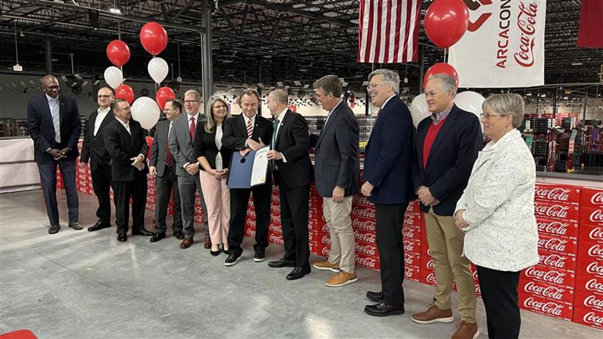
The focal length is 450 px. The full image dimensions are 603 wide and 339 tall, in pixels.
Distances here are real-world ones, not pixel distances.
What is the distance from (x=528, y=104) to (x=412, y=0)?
43977mm

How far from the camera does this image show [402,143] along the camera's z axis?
3.12 m

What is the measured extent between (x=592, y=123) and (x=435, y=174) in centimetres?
1907

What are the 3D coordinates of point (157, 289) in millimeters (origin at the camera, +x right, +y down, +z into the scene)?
(-1221, 1021, 3838)

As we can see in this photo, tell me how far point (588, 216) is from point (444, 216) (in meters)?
1.07

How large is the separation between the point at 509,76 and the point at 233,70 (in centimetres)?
2659

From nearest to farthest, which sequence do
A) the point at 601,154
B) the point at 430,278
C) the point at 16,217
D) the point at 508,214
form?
the point at 508,214 < the point at 430,278 < the point at 16,217 < the point at 601,154

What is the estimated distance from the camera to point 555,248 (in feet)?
10.6

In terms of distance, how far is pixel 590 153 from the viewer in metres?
15.6

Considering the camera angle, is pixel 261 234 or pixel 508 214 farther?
pixel 261 234

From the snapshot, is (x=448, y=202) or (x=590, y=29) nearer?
(x=448, y=202)

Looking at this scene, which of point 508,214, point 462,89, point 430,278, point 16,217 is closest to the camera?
point 508,214

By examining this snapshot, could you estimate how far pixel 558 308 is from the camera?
323cm

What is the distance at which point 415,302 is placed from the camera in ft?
11.6

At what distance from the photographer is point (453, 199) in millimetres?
2811

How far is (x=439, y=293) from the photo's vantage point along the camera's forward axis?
314 centimetres

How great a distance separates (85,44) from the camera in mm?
20422

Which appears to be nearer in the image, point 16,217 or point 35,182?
point 16,217

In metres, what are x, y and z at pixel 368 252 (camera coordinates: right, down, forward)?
(0.64, 0.79, 4.31)

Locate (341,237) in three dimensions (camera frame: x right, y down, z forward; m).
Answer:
(0.35, 0.58, 3.87)

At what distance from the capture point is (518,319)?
233cm

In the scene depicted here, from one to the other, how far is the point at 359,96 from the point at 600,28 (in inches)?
1684

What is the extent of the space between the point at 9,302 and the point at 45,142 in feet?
8.37
